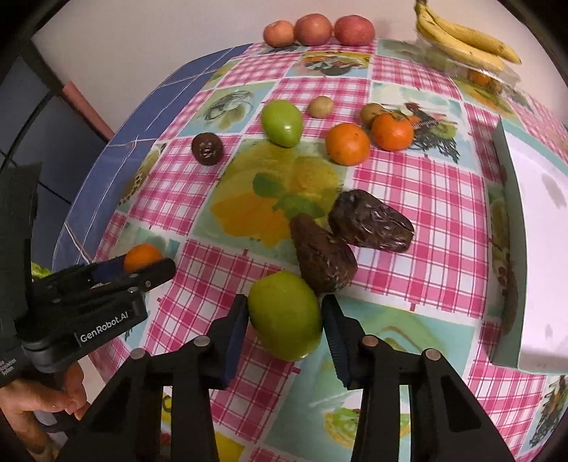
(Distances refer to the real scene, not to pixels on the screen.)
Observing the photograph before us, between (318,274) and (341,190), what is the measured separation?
0.253 ft

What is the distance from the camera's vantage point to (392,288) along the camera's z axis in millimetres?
124

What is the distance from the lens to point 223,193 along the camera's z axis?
187 millimetres

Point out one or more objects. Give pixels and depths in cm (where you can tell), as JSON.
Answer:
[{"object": "green fruit", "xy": [285, 316], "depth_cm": 10.1}, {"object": "small dark round fruit", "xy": [208, 148], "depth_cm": 18.3}, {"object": "white tray", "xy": [539, 248]}]

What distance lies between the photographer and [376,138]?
15.3cm

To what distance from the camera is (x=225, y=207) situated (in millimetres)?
181

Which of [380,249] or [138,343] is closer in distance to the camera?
[380,249]

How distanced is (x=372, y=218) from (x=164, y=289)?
0.172 metres

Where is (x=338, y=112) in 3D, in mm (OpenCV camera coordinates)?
(58, -137, 192)

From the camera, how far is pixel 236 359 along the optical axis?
0.261ft

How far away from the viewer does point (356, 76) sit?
0.207 m

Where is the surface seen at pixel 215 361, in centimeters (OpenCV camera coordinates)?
(-2.4, 4.3, 6.8)

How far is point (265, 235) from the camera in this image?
6.35 inches

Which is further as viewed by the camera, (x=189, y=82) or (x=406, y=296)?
(x=189, y=82)

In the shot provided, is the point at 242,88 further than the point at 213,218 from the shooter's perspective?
Yes

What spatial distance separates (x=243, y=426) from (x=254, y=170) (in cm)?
20.5

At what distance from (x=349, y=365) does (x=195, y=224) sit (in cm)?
16.6

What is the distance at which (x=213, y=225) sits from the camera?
0.581 feet
